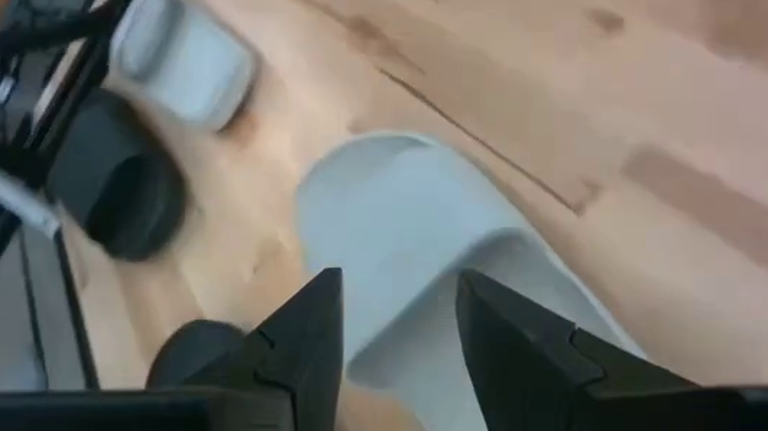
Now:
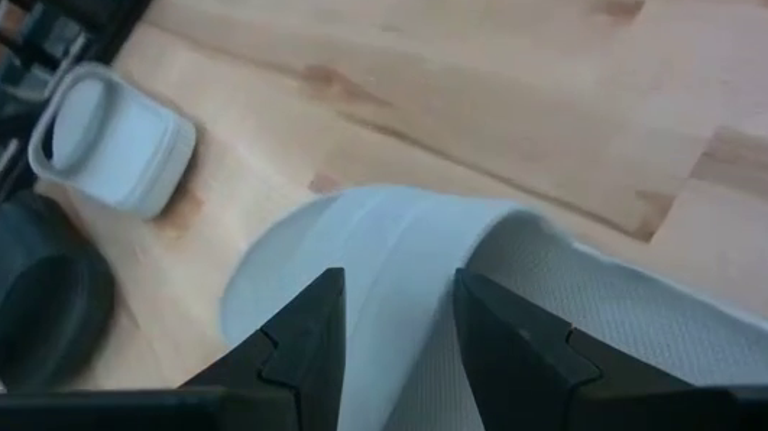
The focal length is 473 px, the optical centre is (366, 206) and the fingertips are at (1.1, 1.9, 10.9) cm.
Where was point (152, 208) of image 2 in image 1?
[217, 124]
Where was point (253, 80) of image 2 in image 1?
[306, 18]
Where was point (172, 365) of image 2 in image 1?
[237, 256]
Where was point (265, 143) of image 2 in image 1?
[314, 82]
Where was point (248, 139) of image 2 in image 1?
[300, 75]
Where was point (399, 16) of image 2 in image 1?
out of view
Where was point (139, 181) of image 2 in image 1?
[207, 101]
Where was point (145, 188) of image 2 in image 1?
[212, 107]
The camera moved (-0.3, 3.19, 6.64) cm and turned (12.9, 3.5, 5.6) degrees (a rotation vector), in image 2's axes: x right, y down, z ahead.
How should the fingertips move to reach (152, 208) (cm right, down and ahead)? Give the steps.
Match in image 1: (217, 124)
Lens distortion: small
Without the rotation = (217, 124) rotated by (-12.9, -3.5, -5.6) degrees = (184, 247)
Disparity in y = 247 - 208 = 39 px
Pixels from centre = 247 - 206 = 41 px
Depth = (focal length × move down - pixels from centre × move ahead) / disparity = (473 × 3.19 - 41 × 6.64) / 39 = (1508.87 - 272.24) / 39 = 1236.63 / 39 = 31.7 cm
Right of the camera = (x - centre x) × depth / focal length = (152 - 366) × 31.7 / 473 = -14.3 cm
Down from the camera = (y - centre y) × depth / focal length = (208 - 206) × 31.7 / 473 = 0.1 cm
From the fingertips = (right, down, depth) - fingertips = (-14.3, 0.1, 31.7) - (1.1, 1.9, 10.9) = (-15.4, -1.8, 20.8) cm
Between the fingers? no
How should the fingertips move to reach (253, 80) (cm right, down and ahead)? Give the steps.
Match in image 1: (306, 18)
Lens distortion: small
Without the rotation = (306, 18) rotated by (-12.9, -3.5, -5.6) degrees = (269, 139)
Disparity in y = 139 - 80 = 59 px
Pixels from centre = 139 - 206 = -67 px
Depth = (focal length × move down - pixels from centre × move ahead) / disparity = (473 × 3.19 - (-67) × 6.64) / 59 = (1508.87 - (-444.88)) / 59 = 1953.75 / 59 = 33.1 cm
Right of the camera = (x - centre x) × depth / focal length = (253 - 366) × 33.1 / 473 = -7.9 cm
Down from the camera = (y - centre y) × depth / focal length = (80 - 206) × 33.1 / 473 = -8.8 cm
From the fingertips = (right, down, depth) - fingertips = (-7.9, -8.8, 33.1) - (1.1, 1.9, 10.9) = (-9.0, -10.7, 22.2) cm
Between the fingers? no
